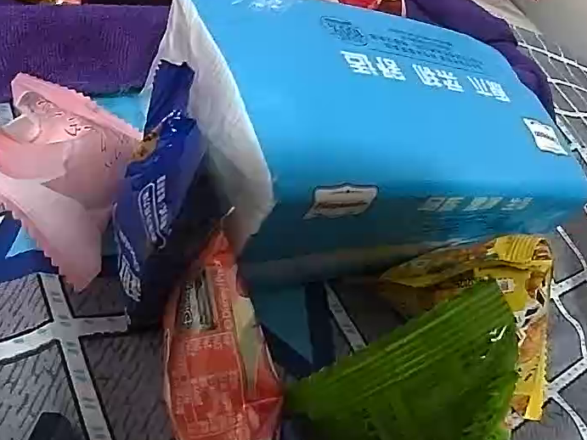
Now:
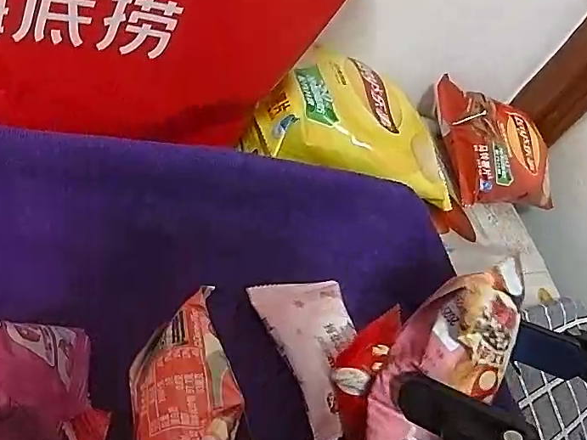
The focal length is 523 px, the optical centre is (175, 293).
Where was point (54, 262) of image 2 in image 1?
out of view
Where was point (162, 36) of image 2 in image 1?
out of view
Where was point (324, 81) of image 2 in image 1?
out of view
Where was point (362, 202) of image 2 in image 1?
out of view
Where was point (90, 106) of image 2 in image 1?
out of view
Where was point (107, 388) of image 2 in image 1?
out of view
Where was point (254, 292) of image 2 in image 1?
out of view
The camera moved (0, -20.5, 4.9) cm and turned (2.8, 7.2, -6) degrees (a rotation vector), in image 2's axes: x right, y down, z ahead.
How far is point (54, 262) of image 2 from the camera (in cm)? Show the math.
Match in image 1: out of view, so can't triangulate
Depth by eye ~ 21.3 cm
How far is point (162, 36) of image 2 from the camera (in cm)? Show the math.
Match in image 1: out of view, so can't triangulate
Depth by eye ~ 18.8 cm
